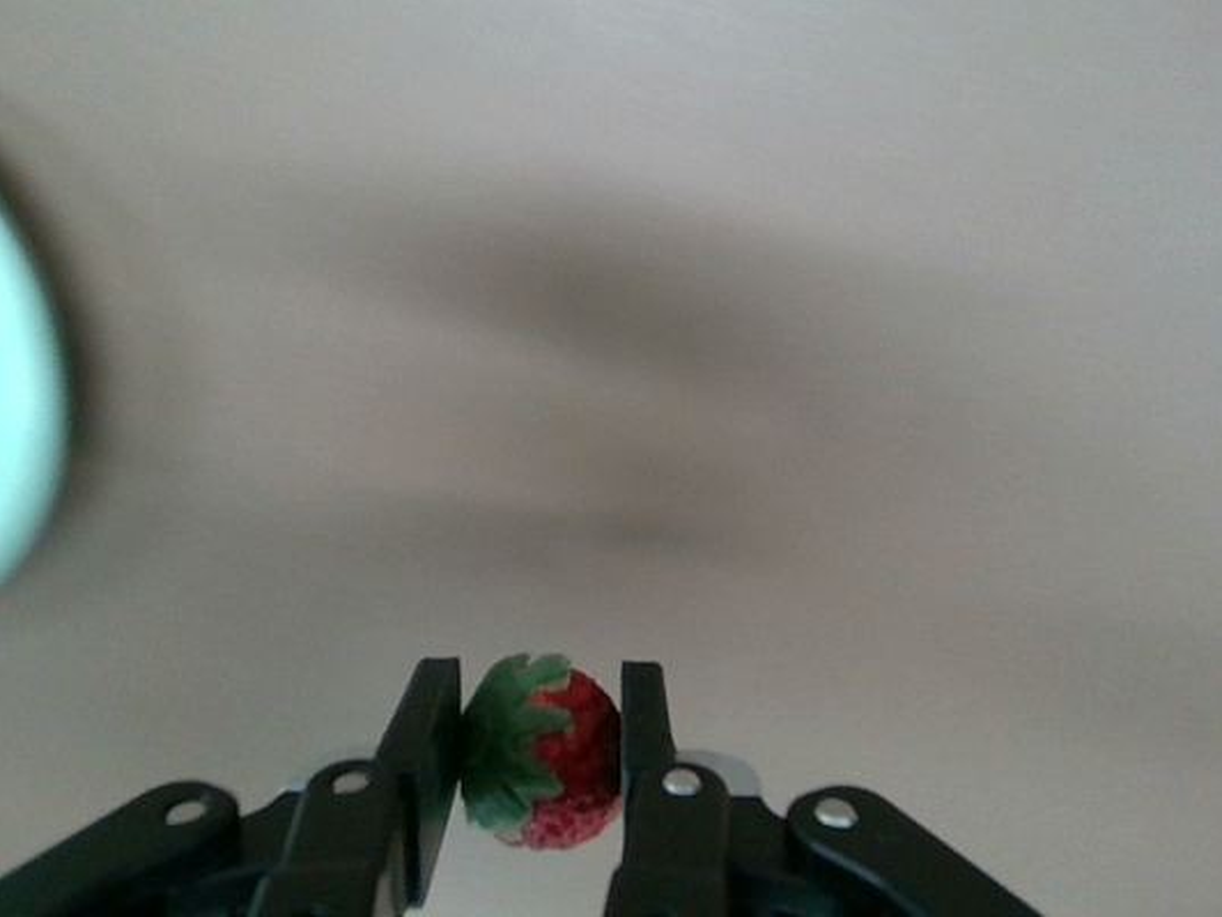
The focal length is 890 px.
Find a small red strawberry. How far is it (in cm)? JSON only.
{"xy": [543, 727], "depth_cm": 14.1}
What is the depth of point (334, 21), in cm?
24.6
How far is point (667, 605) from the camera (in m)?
0.30
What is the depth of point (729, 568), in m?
0.29
